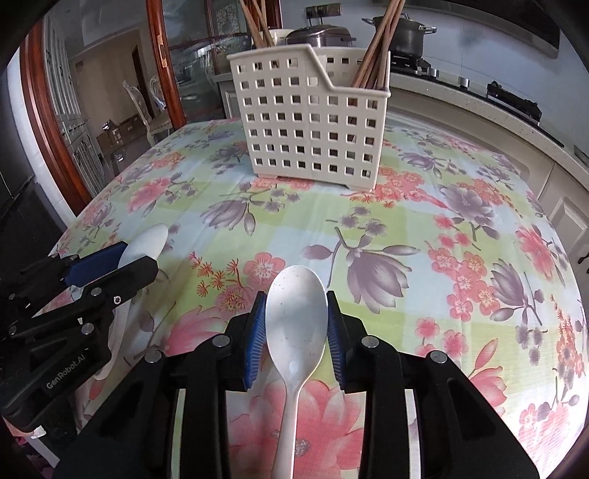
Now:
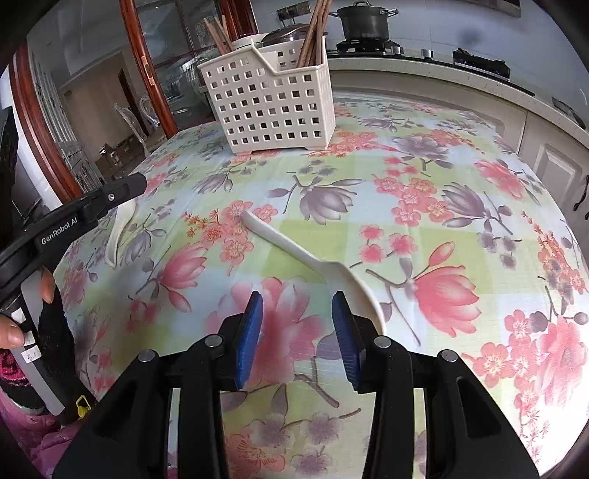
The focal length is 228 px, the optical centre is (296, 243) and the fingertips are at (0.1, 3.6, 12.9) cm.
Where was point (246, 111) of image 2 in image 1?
[281, 126]
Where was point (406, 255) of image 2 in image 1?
[458, 357]
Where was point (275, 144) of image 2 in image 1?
[310, 174]
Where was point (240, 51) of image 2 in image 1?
[289, 48]
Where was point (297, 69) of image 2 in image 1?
[362, 90]
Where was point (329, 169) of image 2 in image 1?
[378, 224]
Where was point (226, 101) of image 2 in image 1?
[257, 109]
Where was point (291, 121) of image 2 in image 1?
[337, 151]
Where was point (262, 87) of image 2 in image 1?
[309, 102]
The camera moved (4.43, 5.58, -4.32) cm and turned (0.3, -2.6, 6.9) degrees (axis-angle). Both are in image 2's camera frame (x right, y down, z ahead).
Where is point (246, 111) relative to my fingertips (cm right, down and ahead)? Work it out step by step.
In image 1: (281, 126)
Lens distortion: too large to triangulate
Depth: about 24.8 cm
Right of the camera: about -6.3 cm
Down from the camera: about -16.8 cm
From the fingertips = (right, down, depth) - fingertips = (-6.3, -16.8, 24.8) - (0.1, 3.6, 12.9) = (-6.4, -20.4, 11.9) cm
Between the fingers? no
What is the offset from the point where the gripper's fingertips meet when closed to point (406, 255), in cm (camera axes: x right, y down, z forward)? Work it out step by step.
In image 1: (458, 357)
Lens distortion: too large to triangulate
Depth: about 14.8 cm
Right of the camera: about 7.9 cm
Down from the camera: about 0.8 cm
From the fingertips = (right, down, depth) - fingertips = (7.9, 0.8, 14.8) - (0.1, 3.6, 12.9) = (7.8, -2.8, 1.9) cm
Between the fingers? no
